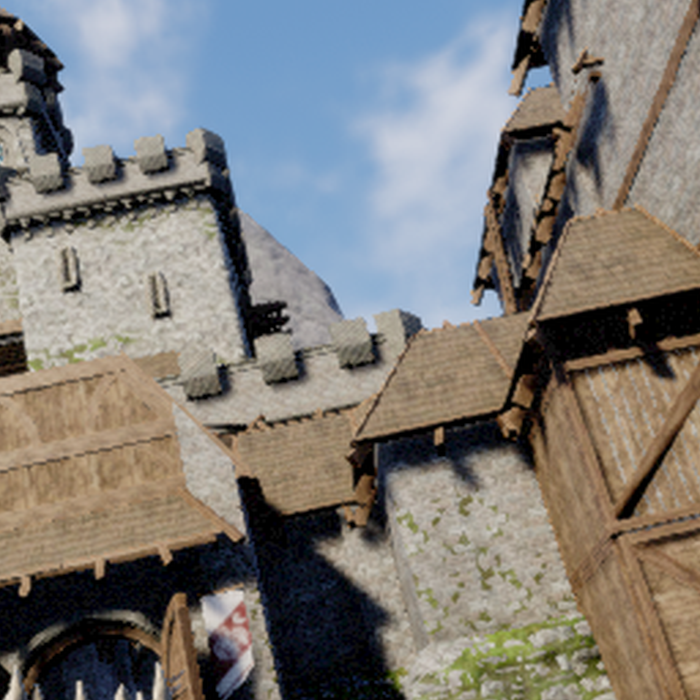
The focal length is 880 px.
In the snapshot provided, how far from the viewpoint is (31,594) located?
14.9m

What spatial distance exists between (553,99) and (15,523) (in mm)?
18637

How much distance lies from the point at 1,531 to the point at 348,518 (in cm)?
695

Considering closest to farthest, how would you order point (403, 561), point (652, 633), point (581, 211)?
point (652, 633), point (403, 561), point (581, 211)

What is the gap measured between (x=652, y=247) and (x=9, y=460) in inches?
498

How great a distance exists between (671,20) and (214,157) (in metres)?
33.2

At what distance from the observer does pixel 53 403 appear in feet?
58.6

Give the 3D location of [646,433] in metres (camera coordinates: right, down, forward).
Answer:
(4.76, 1.42, 13.87)

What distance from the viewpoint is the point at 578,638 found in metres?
14.7

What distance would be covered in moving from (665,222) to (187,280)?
30.0 m

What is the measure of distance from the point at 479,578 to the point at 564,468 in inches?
104

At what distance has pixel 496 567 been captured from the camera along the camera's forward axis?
15.8 meters

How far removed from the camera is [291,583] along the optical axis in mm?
18745

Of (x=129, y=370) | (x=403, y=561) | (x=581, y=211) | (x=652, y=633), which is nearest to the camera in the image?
(x=652, y=633)

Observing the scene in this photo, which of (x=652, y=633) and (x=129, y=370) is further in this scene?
(x=129, y=370)

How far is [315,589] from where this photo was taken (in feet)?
61.2

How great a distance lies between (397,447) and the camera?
17.1 meters

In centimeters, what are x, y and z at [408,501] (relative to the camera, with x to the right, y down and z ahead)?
(114, 300, 1652)

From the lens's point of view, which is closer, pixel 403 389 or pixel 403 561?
pixel 403 561

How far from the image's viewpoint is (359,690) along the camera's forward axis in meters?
17.0

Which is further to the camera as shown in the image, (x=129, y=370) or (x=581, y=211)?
(x=581, y=211)

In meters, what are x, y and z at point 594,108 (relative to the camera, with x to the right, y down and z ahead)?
(5.13, -4.72, 19.61)

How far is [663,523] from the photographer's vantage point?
13072 millimetres
